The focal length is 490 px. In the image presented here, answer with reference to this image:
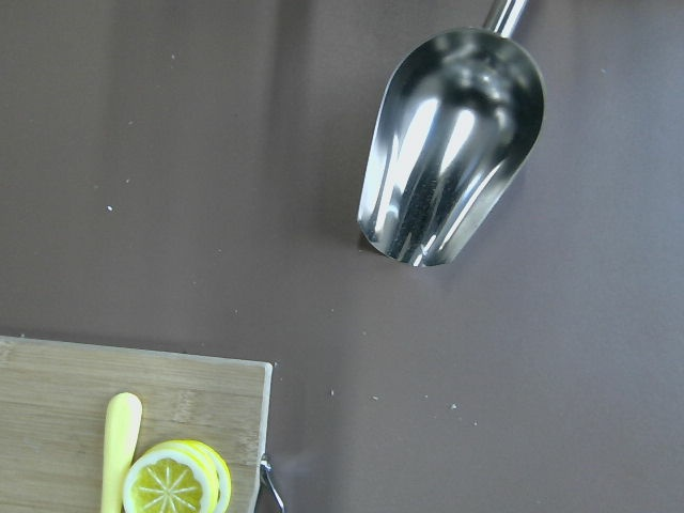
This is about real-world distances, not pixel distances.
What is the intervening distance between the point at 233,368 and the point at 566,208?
24.5 centimetres

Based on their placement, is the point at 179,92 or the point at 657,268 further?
the point at 179,92

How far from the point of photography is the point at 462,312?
0.330 m

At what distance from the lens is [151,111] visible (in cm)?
35.9

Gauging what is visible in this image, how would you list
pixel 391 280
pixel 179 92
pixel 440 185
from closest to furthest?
pixel 440 185 < pixel 391 280 < pixel 179 92

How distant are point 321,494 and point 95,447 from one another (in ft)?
0.504

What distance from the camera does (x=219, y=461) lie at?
0.318 metres

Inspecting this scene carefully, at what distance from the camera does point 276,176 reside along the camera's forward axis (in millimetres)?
347

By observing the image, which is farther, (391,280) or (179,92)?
(179,92)

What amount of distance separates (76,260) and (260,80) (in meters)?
0.185

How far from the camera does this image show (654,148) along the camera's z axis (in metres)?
0.327

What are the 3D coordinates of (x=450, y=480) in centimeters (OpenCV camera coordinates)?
(7.0, 14.8, 32.4)

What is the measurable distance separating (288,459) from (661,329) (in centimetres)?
25.9

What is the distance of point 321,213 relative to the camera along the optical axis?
343mm

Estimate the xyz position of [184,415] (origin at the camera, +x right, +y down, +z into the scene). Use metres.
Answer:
(-0.105, 0.106, 0.325)

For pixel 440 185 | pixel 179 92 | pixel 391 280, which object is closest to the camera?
pixel 440 185

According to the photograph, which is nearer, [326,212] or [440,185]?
[440,185]

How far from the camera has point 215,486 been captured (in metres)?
0.309

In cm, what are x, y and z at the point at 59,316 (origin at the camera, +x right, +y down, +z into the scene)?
(-20.4, 4.4, 35.4)

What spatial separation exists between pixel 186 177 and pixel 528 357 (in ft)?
0.871

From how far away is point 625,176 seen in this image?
32.7cm

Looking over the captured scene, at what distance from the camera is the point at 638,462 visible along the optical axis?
31.5cm

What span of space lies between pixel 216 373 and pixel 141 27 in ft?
0.844
